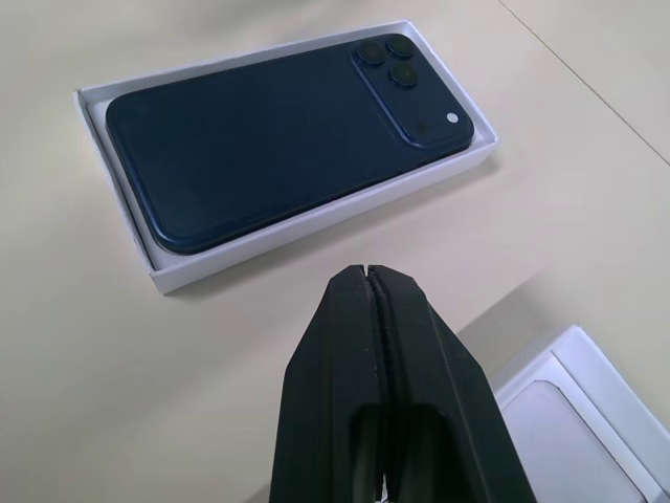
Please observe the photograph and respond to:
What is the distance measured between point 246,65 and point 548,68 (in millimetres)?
180

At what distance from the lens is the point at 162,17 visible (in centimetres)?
21.0

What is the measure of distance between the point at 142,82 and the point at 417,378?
17.3cm

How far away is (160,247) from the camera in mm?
152

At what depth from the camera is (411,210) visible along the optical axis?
0.19 m

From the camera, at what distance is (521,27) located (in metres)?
0.26

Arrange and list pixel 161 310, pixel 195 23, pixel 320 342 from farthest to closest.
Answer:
pixel 195 23
pixel 161 310
pixel 320 342

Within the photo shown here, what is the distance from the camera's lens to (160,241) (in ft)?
0.48

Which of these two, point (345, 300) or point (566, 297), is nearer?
point (345, 300)

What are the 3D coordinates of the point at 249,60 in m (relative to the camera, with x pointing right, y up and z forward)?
(-0.037, 0.089, 0.191)

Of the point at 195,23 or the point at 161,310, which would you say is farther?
the point at 195,23

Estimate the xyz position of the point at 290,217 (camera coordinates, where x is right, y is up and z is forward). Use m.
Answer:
(-0.015, 0.013, 0.161)

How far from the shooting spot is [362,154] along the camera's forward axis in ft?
0.58

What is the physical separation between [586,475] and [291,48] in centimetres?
21.9

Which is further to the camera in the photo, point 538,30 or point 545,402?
point 538,30

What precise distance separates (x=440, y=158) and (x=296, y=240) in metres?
0.08

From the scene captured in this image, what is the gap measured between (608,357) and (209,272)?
0.17 m

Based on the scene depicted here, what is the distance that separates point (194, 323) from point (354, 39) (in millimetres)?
163

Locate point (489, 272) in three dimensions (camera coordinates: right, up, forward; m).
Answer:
(0.070, -0.010, 0.181)

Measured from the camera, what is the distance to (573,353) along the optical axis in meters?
0.16

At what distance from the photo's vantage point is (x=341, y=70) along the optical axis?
195 mm

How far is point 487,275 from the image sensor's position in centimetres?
18.1

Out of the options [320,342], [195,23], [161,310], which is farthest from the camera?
[195,23]
